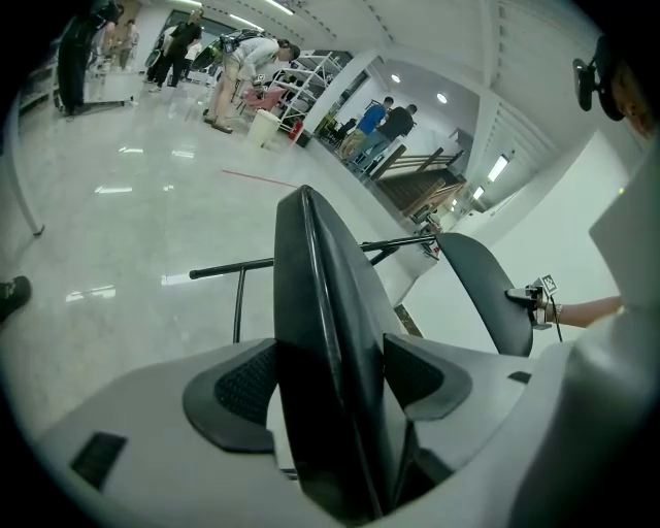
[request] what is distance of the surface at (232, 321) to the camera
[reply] That's 19.6 in.
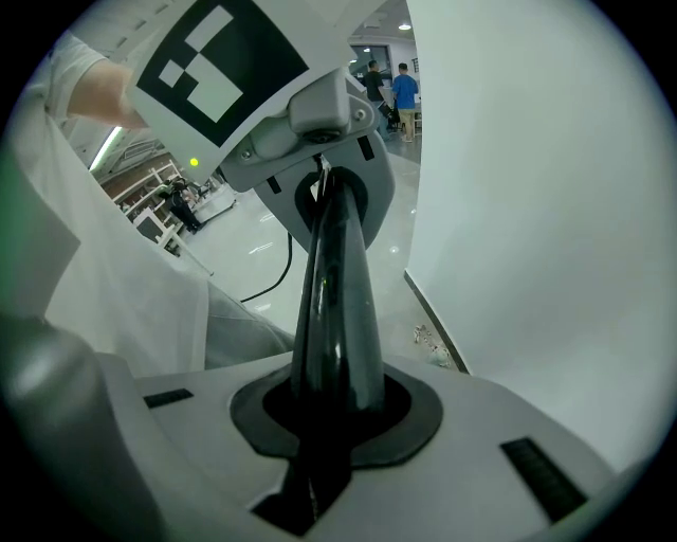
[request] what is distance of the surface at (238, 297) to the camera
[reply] That's 55.2 in.
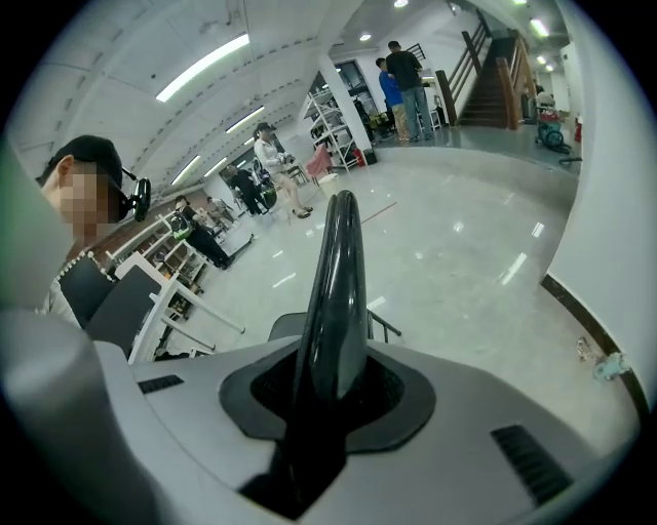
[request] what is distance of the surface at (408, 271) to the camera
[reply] That's 37.9 in.
